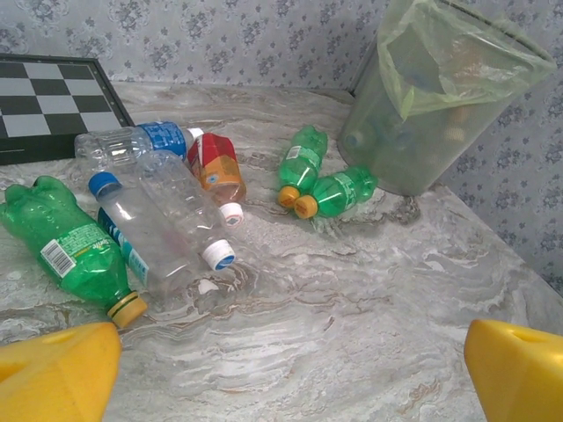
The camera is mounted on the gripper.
To bring the green plastic bottle near (71,246) to the orange-brown plastic bottle near (212,157), is the motion to the right or to the left in the image? Answer: right
quick one: in the image, would the orange-brown plastic bottle near (212,157) go down or up to get to the green plastic bottle near (71,246)? Answer: down
quick depth q: does the green plastic bottle near (71,246) need to go farther from the cam or closer to the cam to get to the orange-brown plastic bottle near (212,157)? Answer: farther
